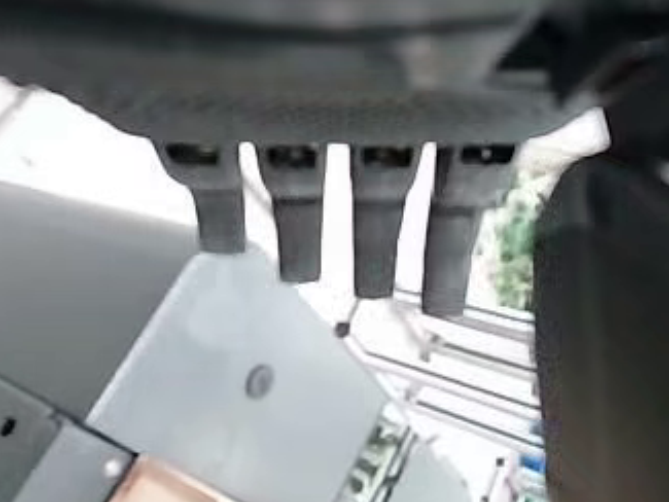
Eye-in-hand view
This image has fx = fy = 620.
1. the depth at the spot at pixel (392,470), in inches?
22.1 inches
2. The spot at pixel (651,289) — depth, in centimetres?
6.7 centimetres
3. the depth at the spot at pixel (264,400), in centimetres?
38.7 centimetres
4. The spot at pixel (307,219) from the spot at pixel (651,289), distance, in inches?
3.0 inches
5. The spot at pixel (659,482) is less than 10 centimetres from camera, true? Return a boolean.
true
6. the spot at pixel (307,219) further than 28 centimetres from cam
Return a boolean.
false
